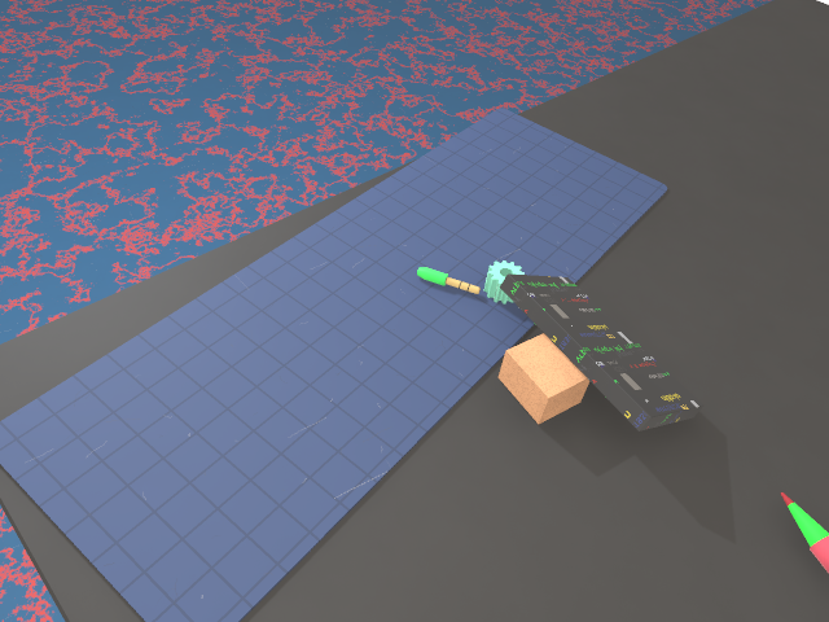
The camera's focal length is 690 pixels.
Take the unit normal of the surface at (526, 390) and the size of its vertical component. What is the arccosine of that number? 90 deg.
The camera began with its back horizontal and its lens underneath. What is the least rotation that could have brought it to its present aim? 44 deg.
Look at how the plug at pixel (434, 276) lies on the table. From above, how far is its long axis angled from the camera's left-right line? 21 deg.
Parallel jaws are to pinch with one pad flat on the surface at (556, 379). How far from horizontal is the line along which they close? 90 deg.
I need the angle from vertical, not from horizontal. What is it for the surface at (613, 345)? 64 deg.
